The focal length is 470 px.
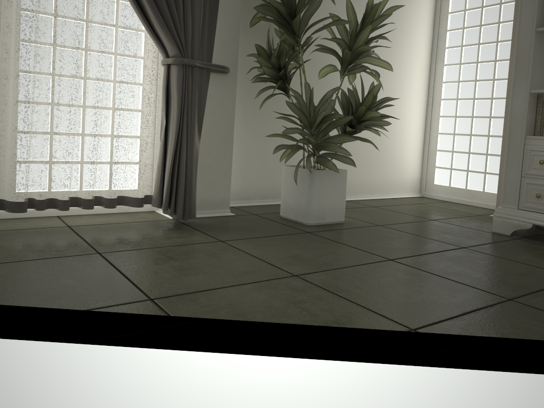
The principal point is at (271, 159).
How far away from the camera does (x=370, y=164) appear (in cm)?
437

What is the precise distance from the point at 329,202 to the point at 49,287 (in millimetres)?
1835

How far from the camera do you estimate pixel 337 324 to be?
4.76 feet

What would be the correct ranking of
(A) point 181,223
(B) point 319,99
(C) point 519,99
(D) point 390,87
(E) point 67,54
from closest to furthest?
(E) point 67,54
(A) point 181,223
(C) point 519,99
(B) point 319,99
(D) point 390,87

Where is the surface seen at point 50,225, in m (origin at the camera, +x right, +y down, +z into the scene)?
(-1.19, 0.36, 2.53)

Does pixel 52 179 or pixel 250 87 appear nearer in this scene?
pixel 52 179

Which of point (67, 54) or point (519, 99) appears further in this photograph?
point (519, 99)

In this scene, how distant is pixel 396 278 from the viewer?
198 cm

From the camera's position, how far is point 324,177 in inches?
118

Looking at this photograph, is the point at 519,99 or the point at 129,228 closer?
the point at 129,228

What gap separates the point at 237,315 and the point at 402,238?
5.09 feet

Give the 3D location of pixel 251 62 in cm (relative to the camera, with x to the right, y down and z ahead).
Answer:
(-16, -73, 352)

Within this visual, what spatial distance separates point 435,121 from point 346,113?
199 centimetres

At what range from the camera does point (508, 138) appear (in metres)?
3.10

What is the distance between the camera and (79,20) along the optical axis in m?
2.42

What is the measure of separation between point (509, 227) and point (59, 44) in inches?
115

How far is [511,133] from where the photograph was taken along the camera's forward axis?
3.08 m

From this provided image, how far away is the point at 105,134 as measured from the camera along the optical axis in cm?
264

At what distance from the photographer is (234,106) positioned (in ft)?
10.2

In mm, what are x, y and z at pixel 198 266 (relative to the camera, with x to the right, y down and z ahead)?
(-306, 447, 1964)

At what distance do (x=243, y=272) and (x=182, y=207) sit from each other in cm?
78

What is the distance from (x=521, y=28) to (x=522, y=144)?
29.6 inches

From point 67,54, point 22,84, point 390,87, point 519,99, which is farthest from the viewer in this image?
point 390,87
